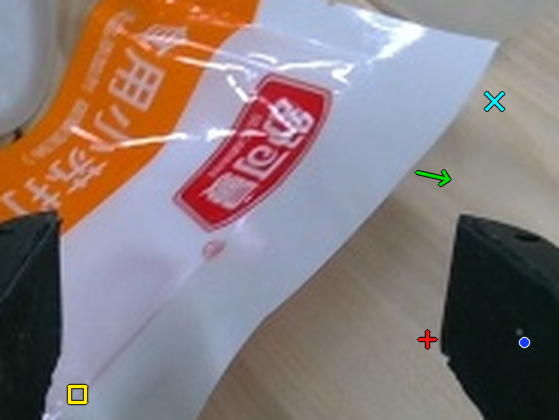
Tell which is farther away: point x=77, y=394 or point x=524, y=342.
Comparing how far point x=77, y=394 and point x=524, y=342 are from the camera, the farther is point x=77, y=394.
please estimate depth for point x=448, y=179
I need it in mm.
Point x=448, y=179 lies at roughly 191 mm from the camera.
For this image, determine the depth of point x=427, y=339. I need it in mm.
The image puts point x=427, y=339 at a depth of 167 mm.
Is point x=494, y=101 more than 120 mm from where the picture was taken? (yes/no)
Yes.
